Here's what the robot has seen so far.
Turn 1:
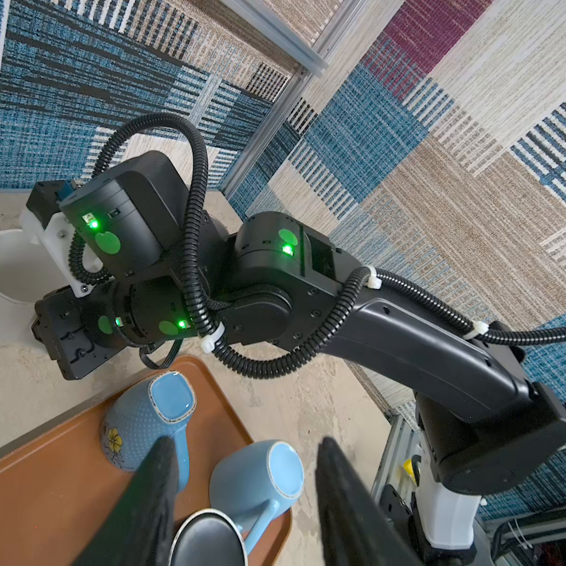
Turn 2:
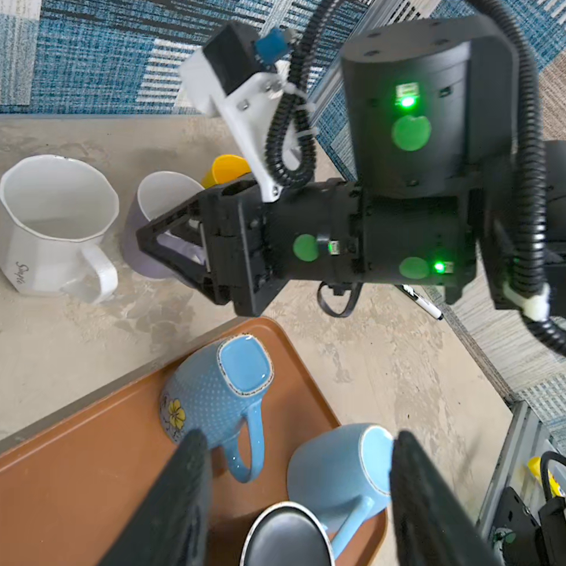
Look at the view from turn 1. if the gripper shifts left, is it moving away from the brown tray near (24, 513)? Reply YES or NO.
NO

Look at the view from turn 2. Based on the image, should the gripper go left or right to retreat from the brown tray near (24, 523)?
right

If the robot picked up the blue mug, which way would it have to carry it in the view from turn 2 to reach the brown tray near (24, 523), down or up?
down

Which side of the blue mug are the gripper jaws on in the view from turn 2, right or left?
right

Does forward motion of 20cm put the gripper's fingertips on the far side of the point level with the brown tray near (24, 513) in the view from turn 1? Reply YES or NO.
YES

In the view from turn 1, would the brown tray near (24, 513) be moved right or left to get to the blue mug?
right

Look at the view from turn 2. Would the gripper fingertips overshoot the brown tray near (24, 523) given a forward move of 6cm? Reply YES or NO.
NO

